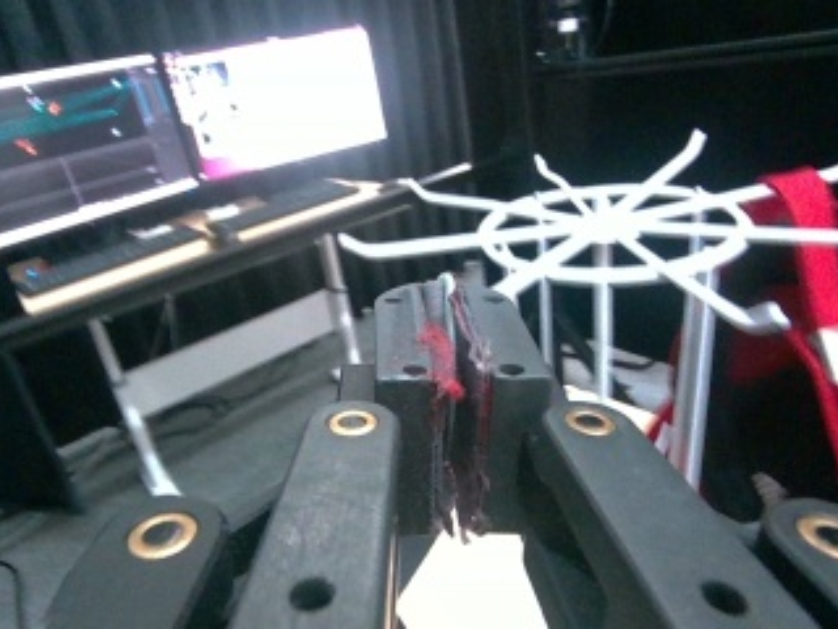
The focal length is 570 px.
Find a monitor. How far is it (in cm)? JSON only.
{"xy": [48, 148], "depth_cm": 135.4}
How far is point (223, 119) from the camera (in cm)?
159.5
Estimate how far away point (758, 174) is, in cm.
123.6
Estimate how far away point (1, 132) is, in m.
1.290
